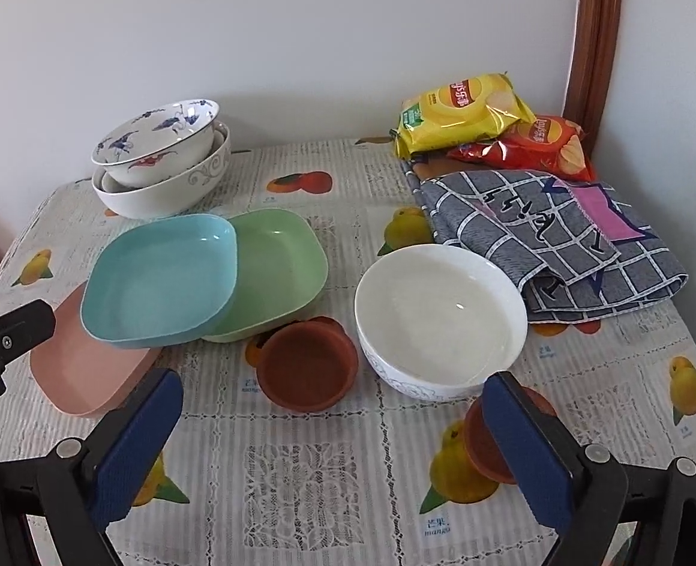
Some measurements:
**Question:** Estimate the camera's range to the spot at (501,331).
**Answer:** 25.4 centimetres

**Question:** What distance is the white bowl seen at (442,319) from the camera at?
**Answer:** 28.5 centimetres

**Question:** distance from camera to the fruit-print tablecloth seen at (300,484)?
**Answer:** 22.4 centimetres

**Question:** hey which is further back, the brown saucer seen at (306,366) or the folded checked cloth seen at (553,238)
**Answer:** the folded checked cloth

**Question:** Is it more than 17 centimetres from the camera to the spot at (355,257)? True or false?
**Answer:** true

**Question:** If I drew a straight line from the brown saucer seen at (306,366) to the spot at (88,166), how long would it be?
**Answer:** 55.7 centimetres

